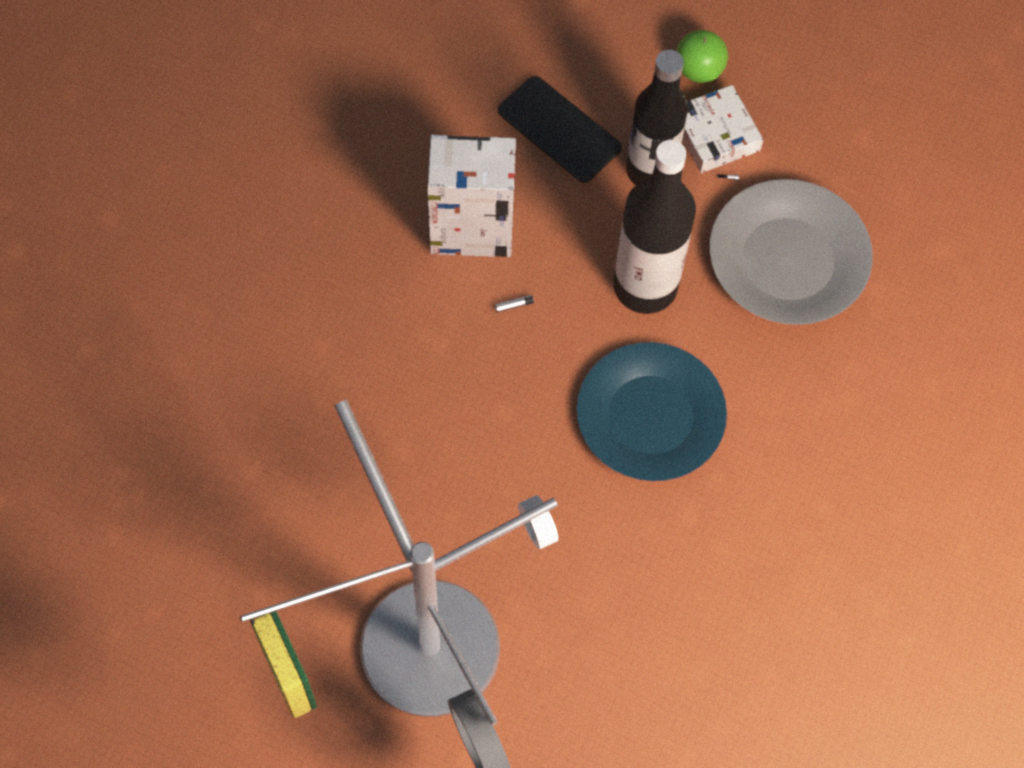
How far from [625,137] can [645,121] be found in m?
0.156

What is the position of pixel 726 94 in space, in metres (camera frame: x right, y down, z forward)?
(0.259, -0.349, 2.189)

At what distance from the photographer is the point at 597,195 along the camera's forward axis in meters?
2.163

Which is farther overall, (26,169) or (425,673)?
(26,169)

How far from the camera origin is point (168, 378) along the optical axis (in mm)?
2060

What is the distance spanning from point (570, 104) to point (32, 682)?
3.011ft

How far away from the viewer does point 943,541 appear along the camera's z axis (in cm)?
200.0

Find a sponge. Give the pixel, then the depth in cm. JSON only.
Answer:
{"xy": [284, 664], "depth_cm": 156.2}

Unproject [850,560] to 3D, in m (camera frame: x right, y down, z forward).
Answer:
(0.371, 0.193, 1.990)

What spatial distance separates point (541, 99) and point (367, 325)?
362 mm

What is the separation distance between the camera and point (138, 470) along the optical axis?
201.6 centimetres

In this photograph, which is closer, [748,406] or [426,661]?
[426,661]

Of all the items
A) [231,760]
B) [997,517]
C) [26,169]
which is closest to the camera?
[231,760]

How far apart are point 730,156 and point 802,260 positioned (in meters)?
0.155

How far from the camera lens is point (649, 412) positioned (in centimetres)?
205.0

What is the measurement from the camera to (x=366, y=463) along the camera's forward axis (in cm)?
172.0

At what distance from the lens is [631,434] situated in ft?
6.690

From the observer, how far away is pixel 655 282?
79.81 inches
